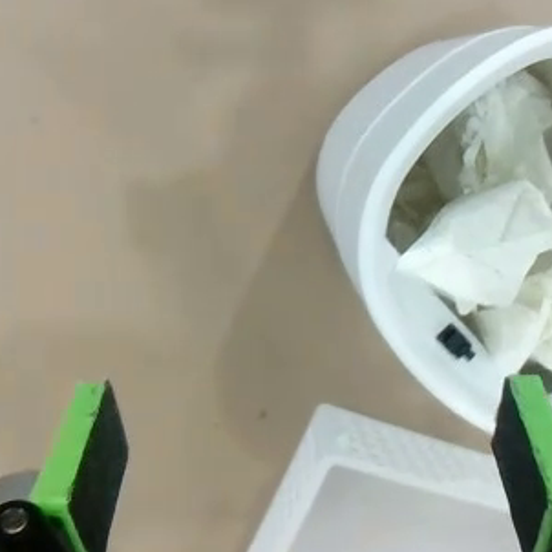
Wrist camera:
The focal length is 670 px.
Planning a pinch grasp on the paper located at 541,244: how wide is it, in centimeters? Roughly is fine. Approximately 5cm
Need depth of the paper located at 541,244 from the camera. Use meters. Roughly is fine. Approximately 0.22m
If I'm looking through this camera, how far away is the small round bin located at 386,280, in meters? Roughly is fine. Approximately 0.20m
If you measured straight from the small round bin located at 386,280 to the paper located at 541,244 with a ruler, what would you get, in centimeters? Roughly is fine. Approximately 6cm
